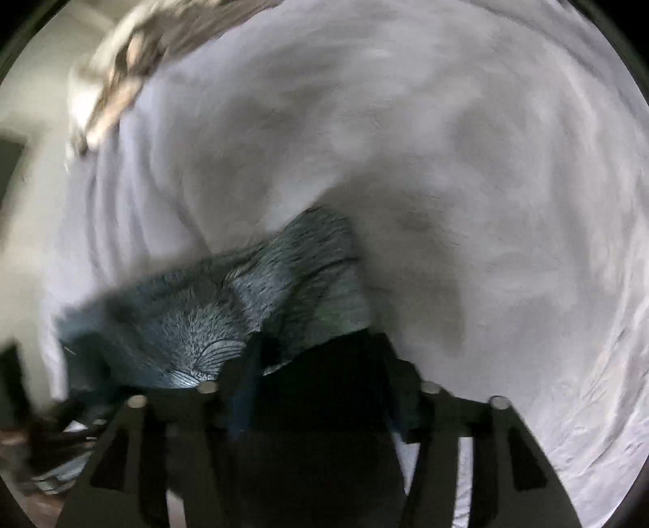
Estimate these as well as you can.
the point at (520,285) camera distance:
8.7 centimeters
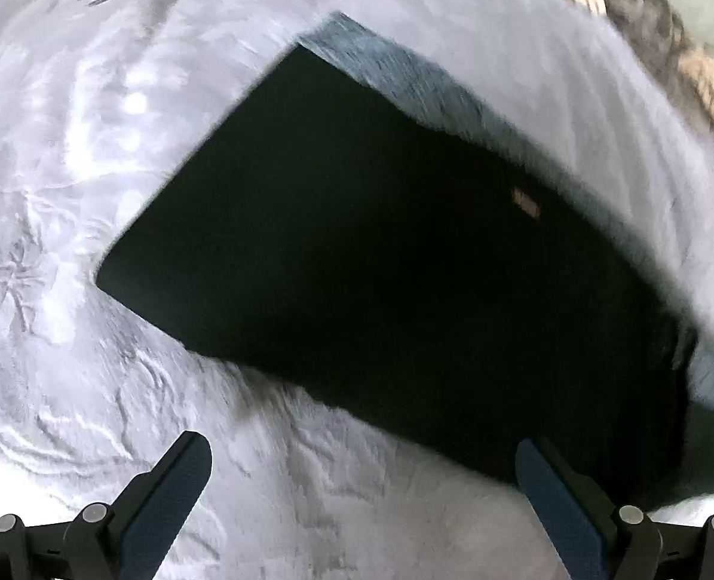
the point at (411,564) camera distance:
14.7 centimeters
